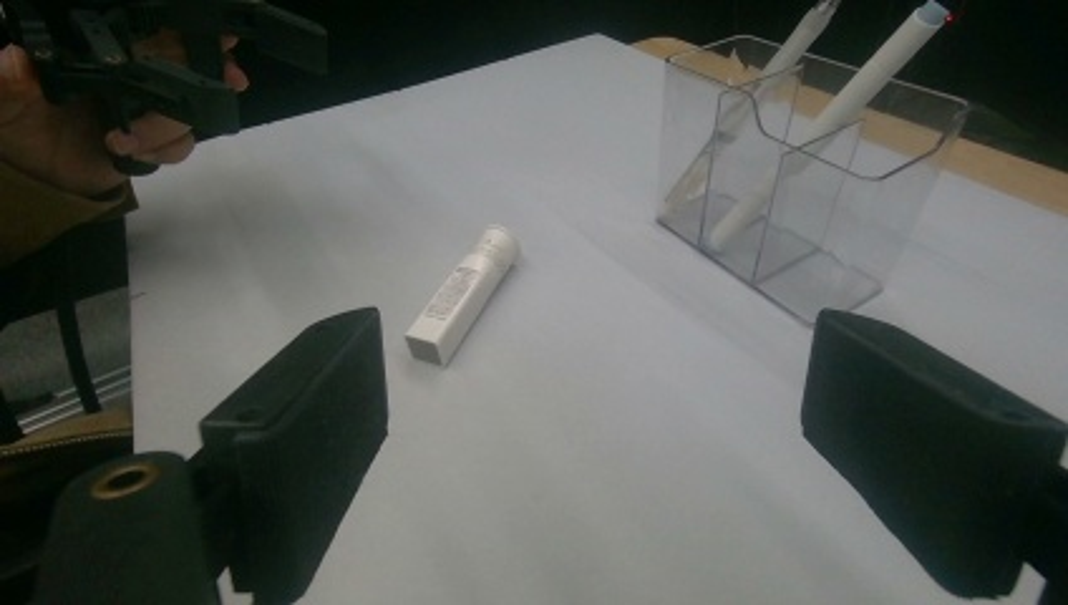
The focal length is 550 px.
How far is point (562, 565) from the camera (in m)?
0.199
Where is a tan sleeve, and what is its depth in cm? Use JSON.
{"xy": [41, 210], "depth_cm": 31.8}
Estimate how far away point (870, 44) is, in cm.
143.9
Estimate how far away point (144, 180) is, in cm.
43.7
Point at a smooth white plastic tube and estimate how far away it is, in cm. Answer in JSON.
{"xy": [434, 334], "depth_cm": 26.4}
